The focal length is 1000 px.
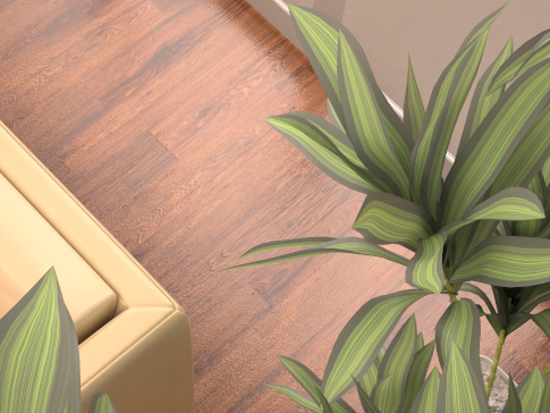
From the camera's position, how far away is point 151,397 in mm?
1975

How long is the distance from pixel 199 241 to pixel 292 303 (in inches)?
12.0

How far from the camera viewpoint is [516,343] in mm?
2643

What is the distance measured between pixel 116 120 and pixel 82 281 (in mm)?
1192

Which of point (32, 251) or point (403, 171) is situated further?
point (32, 251)

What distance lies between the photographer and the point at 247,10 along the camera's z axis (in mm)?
3092

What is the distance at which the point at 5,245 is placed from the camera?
1765 mm

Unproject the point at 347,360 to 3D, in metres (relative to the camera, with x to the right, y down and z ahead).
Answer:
(0.09, 0.20, 1.29)

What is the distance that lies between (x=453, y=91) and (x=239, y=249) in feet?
4.97

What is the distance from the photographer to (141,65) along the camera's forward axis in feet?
9.76

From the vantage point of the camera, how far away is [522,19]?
87.5 inches

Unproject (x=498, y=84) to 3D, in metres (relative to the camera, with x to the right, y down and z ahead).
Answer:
(0.29, -0.16, 1.35)

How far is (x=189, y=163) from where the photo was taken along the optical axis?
2832mm

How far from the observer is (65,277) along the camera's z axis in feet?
5.75

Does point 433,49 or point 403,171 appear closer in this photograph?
point 403,171

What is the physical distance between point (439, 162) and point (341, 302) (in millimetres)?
1385

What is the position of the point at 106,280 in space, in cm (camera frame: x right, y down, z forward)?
(-30, 13, 179)

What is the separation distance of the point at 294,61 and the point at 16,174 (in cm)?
131

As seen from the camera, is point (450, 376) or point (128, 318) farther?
point (128, 318)

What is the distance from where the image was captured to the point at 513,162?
142 cm

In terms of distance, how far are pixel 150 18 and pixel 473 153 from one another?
190cm

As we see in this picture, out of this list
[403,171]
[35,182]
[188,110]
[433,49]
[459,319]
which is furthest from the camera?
[188,110]

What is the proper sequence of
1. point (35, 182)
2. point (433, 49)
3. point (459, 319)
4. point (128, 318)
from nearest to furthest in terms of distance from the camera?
point (459, 319) → point (128, 318) → point (35, 182) → point (433, 49)
